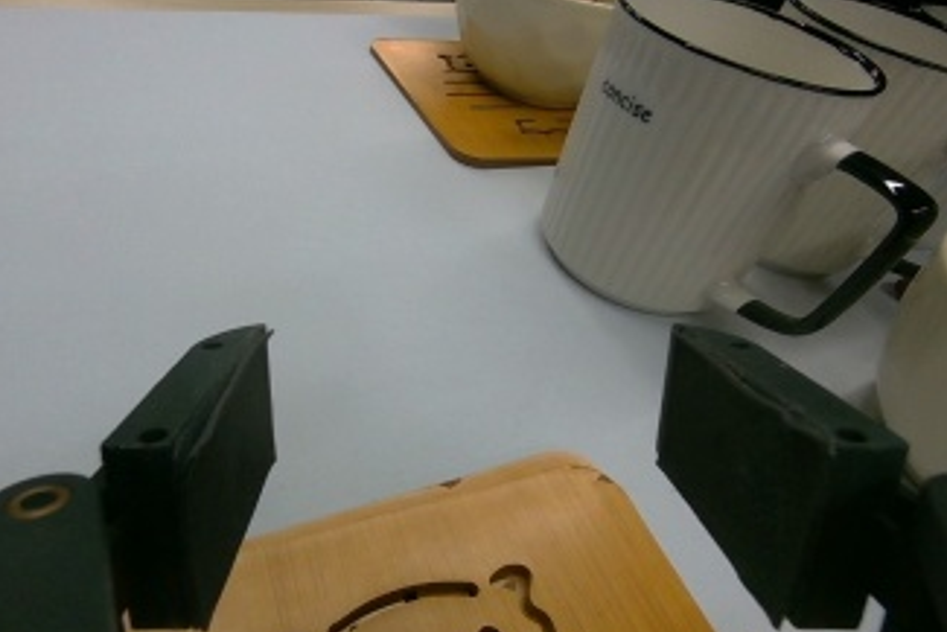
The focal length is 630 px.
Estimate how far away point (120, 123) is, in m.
0.274
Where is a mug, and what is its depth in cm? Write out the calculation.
Location: (727, 94)
Edge pixels: (575, 114), (919, 235)
Span in the image = √((919 - 575)² + (235 - 114)²) = 365 px
Actual span ≈ 11.2 cm
Depth = focal length × actual span / span in the image = 630 × 11.2 / 365 = 19.3 cm
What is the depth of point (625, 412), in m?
0.209
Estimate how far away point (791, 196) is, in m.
0.206
